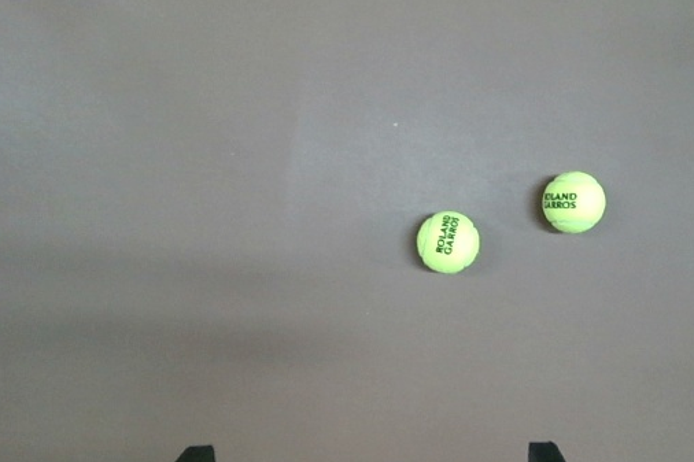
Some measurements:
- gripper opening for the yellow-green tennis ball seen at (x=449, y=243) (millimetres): 66
